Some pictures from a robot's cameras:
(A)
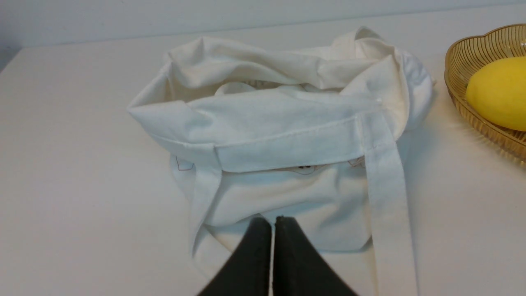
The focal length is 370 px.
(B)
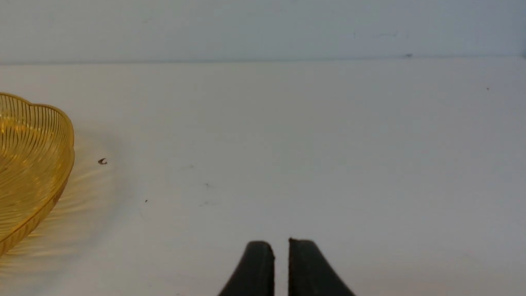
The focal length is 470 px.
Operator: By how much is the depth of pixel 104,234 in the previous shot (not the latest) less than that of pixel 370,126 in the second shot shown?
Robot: 16.4 cm.
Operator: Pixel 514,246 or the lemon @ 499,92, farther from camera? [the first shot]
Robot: The lemon @ 499,92.
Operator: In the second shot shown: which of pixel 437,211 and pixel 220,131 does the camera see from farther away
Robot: Pixel 220,131.
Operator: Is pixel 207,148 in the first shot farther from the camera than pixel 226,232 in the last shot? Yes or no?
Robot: No.
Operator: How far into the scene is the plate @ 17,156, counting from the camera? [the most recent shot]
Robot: About 40.7 cm.
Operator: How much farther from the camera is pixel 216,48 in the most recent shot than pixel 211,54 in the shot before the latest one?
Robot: 24.9 cm.
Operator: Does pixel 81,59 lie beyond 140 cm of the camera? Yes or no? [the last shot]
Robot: No.
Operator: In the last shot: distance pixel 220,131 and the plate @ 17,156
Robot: About 17.8 cm.
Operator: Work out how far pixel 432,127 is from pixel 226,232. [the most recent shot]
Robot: About 23.5 cm.
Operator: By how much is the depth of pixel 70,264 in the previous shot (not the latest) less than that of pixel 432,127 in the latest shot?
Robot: 18.1 cm.
